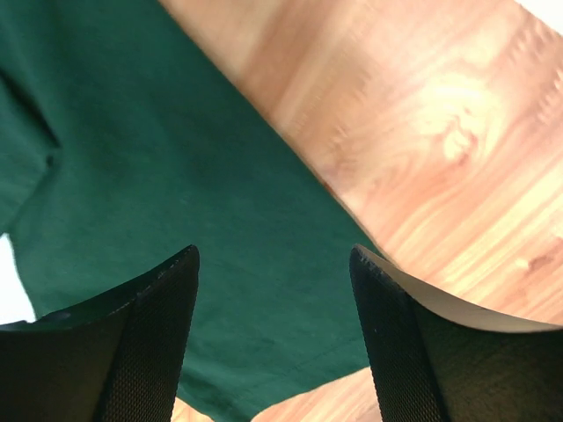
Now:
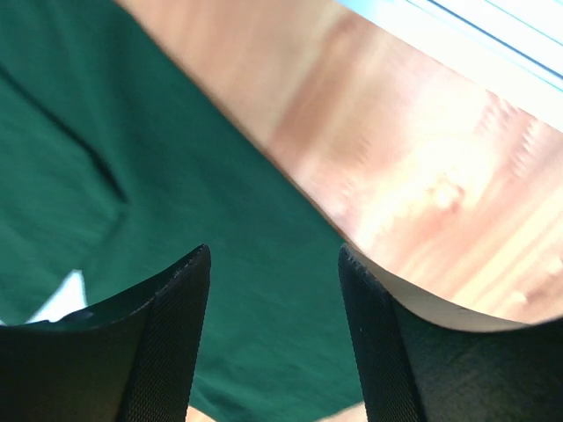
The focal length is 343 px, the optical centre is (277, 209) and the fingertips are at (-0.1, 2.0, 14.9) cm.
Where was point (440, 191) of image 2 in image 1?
[448, 139]
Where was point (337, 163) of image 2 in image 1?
[328, 101]
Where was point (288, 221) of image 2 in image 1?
[266, 175]
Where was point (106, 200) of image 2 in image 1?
[32, 144]
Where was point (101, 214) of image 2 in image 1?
[29, 164]
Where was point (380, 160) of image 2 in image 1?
[379, 101]
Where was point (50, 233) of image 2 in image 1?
out of view
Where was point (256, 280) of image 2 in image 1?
[226, 246]
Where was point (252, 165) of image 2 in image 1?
[222, 102]
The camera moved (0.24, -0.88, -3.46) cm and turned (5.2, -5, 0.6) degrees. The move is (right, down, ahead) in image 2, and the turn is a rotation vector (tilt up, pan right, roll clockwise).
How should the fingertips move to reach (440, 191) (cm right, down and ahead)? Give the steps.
Match in image 1: (448, 139)
Lens distortion: small
With the camera's turn undone = (448, 139) rotated by (-5.2, 5, -0.6) degrees = (484, 166)
Parallax in x = 484 - 440 = 44 px
Pixels from centre = 484 - 277 = 207 px
Depth = (focal length * move right - pixels from centre * move ahead) / parallax = (343 * 0.24 - 207 * (-3.46)) / 44 = (82.32 - (-716.22)) / 44 = 798.54 / 44 = 18.1 cm
Right of the camera = (x - centre x) * depth / focal length = (440 - 277) * 18.1 / 343 = 8.6 cm
Down from the camera = (y - centre y) * depth / focal length = (191 - 209) * 18.1 / 343 = -0.9 cm
From the fingertips = (right, down, depth) - fingertips = (8.6, -0.9, 18.1) - (-0.1, 2.0, 14.9) = (8.7, -2.9, 3.2) cm
Between the fingers? no
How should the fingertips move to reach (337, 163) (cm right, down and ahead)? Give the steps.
Match in image 1: (328, 101)
Lens distortion: small
With the camera's turn undone = (328, 101) rotated by (-5.2, 5, -0.6) degrees = (356, 132)
Parallax in y = 132 - 163 = -31 px
Pixels from centre = 132 - 209 = -77 px
Depth = (focal length * move down - pixels from centre * move ahead) / parallax = (343 * (-0.88) - (-77) * (-3.46)) / (-31) = (-301.84 - 266.42) / (-31) = -568.26 / (-31) = 18.3 cm
Right of the camera = (x - centre x) * depth / focal length = (337 - 277) * 18.3 / 343 = 3.2 cm
Down from the camera = (y - centre y) * depth / focal length = (163 - 209) * 18.3 / 343 = -2.5 cm
From the fingertips = (right, down, depth) - fingertips = (3.2, -2.5, 18.3) - (-0.1, 2.0, 14.9) = (3.3, -4.5, 3.4) cm
Between the fingers? no
